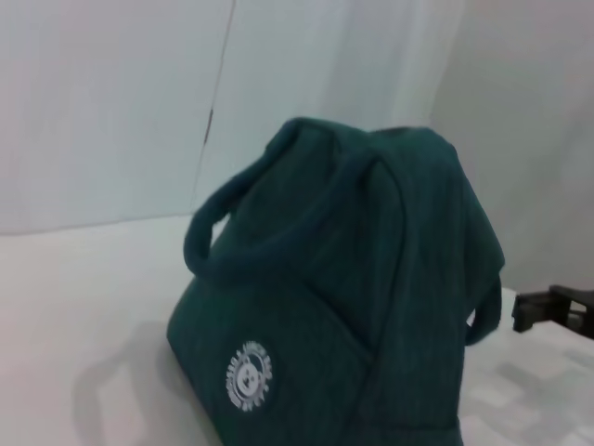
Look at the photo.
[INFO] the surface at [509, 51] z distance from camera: 4.6 ft
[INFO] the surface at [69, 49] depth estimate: 1.7 ft
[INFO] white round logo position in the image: [249, 379]
